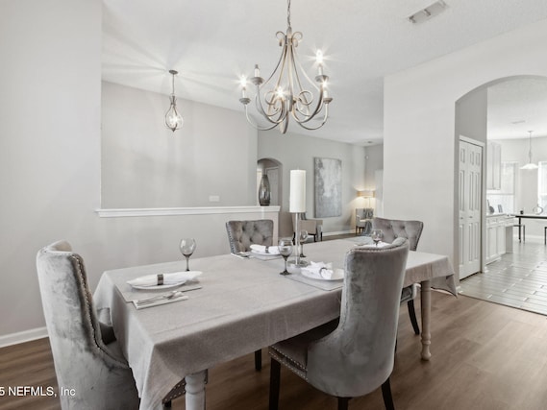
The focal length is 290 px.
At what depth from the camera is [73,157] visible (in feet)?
8.41

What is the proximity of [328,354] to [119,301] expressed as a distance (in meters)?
0.93

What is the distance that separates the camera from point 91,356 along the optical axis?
3.58 ft

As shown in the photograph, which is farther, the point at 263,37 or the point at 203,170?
the point at 203,170

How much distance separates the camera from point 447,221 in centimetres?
348

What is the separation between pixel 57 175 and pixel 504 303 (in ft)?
14.8

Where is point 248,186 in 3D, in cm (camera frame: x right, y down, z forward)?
(-52, -38, 621)

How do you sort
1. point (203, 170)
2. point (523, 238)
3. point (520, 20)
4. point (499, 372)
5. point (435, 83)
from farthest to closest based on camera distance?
point (523, 238) → point (203, 170) → point (435, 83) → point (520, 20) → point (499, 372)

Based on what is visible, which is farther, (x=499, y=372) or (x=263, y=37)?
(x=263, y=37)

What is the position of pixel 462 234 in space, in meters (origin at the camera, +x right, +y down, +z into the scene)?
(2.58, 0.41, 3.96)

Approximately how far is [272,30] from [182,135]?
284 centimetres

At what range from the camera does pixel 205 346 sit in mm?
994

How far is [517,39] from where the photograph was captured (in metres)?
2.94

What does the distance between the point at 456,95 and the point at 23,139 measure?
4.31 meters

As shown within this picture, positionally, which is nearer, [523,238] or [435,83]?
[435,83]

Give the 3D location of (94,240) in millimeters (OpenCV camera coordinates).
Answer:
(-1634, 326, 2708)

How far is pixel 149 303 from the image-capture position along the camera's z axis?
1.18 meters

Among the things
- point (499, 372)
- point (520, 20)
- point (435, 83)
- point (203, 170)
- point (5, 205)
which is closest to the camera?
point (499, 372)

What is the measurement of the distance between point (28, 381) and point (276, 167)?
6665 millimetres

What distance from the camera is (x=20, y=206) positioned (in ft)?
7.80

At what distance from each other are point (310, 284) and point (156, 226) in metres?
2.21

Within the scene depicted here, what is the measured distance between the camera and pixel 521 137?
26.5ft

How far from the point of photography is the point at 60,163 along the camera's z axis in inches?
98.8
